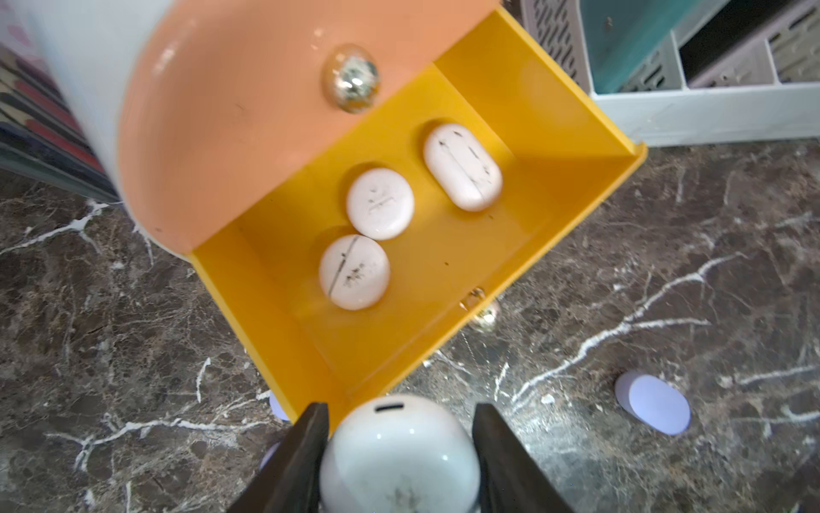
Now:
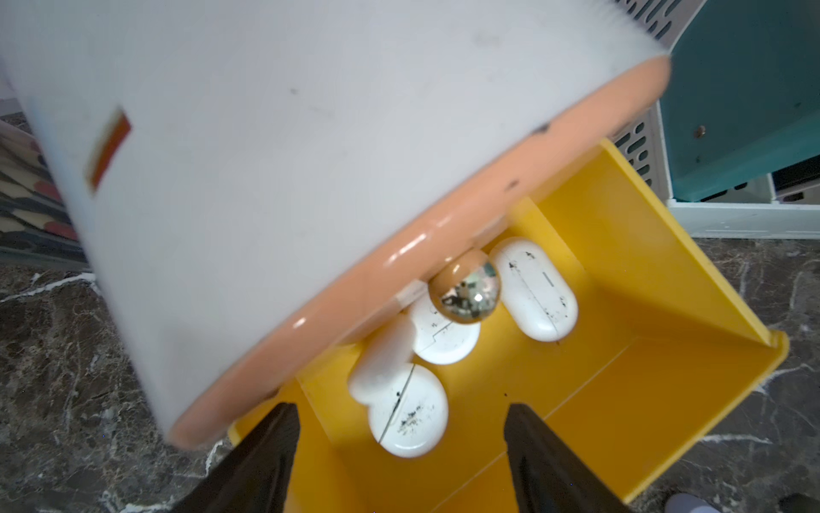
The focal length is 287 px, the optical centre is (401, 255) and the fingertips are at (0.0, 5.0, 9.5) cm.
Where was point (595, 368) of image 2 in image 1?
[523, 233]
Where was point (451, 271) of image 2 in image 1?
[334, 59]
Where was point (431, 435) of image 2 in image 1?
[374, 287]
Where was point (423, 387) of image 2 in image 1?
[366, 249]
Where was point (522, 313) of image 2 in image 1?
[451, 184]
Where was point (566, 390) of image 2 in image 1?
[497, 252]
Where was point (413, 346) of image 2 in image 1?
[353, 222]
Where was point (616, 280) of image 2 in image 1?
[534, 150]
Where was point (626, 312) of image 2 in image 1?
[545, 180]
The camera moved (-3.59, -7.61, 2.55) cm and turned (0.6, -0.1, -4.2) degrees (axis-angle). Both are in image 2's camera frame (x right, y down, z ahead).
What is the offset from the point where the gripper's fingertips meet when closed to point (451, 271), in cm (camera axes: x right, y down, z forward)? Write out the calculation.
In image 1: (334, 59)
Lens distortion: small, but non-square pixels can throw off triangulation
Estimated depth: about 8.8 cm
Right of the camera = (x - centre x) * depth / focal length = (451 - 401) * 8.8 / 287 = 1.5 cm
Down from the camera = (y - centre y) * depth / focal length = (271 - 255) * 8.8 / 287 = 0.5 cm
Offset = (right, down, depth) - fingertips = (1.5, 0.5, 8.8) - (0.0, 5.0, 9.5) = (1.5, -4.5, -0.7) cm
Is that point where the fingertips would close? no
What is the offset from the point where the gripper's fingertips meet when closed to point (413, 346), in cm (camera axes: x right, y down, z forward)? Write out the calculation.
In image 1: (353, 222)
Lens distortion: small
With the camera's turn undone = (353, 222) rotated by (-0.6, 0.1, 4.2) degrees = (356, 222)
Shift in y = 222 - 346 = -124 px
Pixels from centre = 222 - 255 = -33 px
Depth = (focal length * move down - pixels from centre * move ahead) / shift = (287 * (-7.61) - (-33) * 2.55) / (-124) = (-2184.07 - (-84.15)) / (-124) = -2099.92 / (-124) = 16.9 cm
Right of the camera: about 0.7 cm
Down from the camera: about 5.0 cm
Offset = (right, down, depth) - fingertips = (0.7, 5.0, 16.9) - (0.0, 5.0, 9.5) = (0.7, 0.0, 7.4) cm
Is that point where the fingertips would close? no
